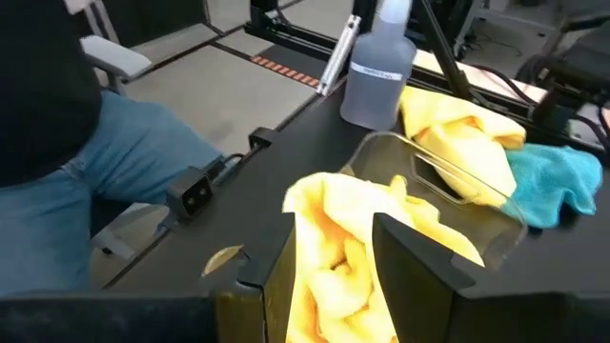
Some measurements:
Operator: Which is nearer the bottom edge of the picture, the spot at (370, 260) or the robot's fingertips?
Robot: The spot at (370, 260)
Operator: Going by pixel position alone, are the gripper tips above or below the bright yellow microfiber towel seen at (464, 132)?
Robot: Below
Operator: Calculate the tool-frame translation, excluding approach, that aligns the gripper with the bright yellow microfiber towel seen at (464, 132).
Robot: Right: 22 centimeters and down: 5 centimeters
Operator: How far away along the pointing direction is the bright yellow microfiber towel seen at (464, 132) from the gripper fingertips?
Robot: 34 centimeters
